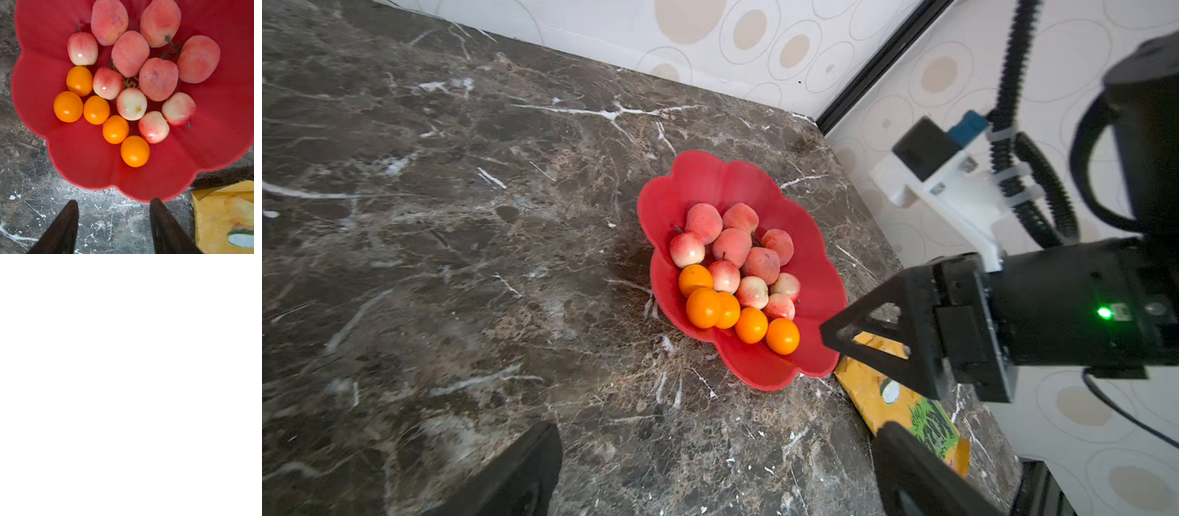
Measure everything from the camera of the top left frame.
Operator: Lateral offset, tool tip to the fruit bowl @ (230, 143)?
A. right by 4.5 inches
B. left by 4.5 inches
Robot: A
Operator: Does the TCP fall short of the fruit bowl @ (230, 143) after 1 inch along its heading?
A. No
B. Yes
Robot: B
